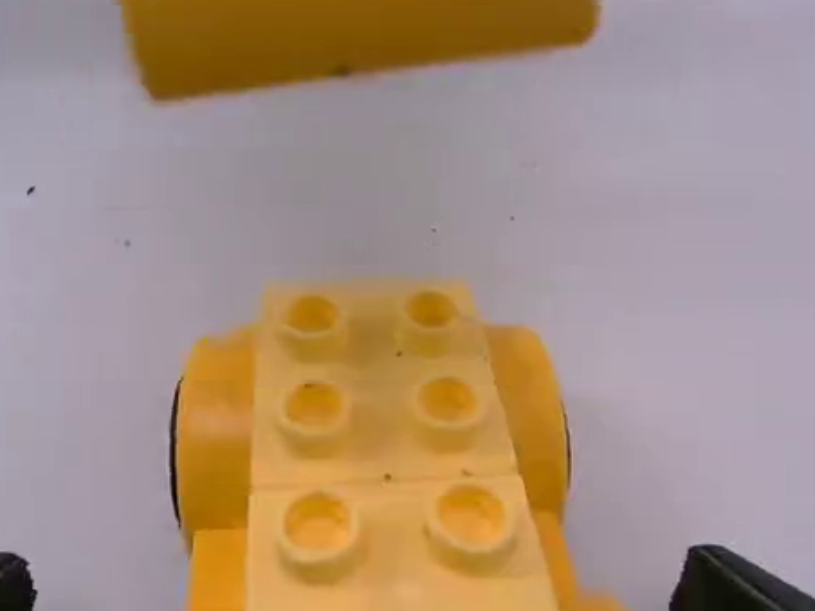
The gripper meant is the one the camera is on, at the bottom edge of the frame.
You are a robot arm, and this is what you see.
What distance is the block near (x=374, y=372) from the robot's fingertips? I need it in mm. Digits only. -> 29
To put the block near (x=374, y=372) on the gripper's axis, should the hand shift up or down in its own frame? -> up
